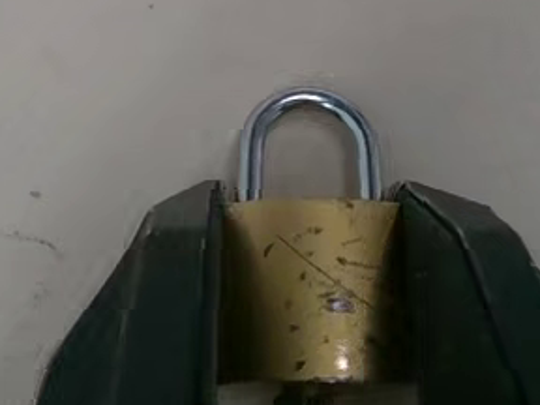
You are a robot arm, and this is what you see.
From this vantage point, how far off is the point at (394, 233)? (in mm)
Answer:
Approximately 90 mm.
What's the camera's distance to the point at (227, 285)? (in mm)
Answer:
That's 89 mm.
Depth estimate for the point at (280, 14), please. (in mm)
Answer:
106 mm, roughly.
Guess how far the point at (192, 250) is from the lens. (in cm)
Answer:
Roughly 7.6 cm.
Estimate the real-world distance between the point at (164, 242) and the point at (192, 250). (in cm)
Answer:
That's roughly 0.3 cm.
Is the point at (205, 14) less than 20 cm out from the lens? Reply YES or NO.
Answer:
YES
